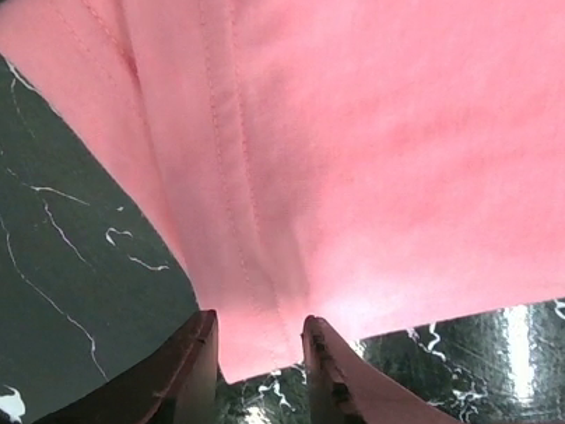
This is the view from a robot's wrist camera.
**Question:** What direction, left or right, puts the gripper in line with the soft salmon-pink cloth t-shirt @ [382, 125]?
**Answer:** Right

**Question:** how far in front of the tool tip is the soft salmon-pink cloth t-shirt, along the approach
No need to be exact.
**Answer:** 28 millimetres

